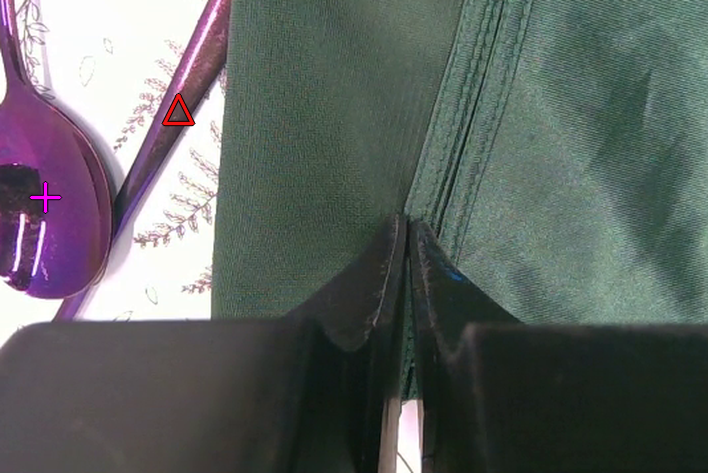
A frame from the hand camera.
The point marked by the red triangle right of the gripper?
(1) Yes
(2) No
(2) No

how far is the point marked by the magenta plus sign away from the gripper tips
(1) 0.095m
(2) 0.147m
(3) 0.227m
(1) 0.095m

